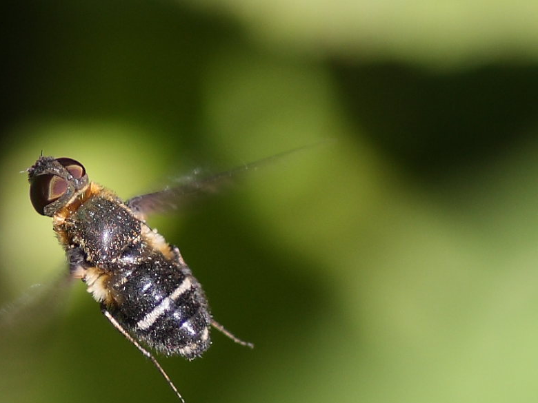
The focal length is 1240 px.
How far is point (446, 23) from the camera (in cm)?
4.5
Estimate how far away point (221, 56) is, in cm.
5.1
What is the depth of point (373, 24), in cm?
4.6
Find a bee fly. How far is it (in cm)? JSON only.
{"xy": [125, 260], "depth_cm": 5.3}
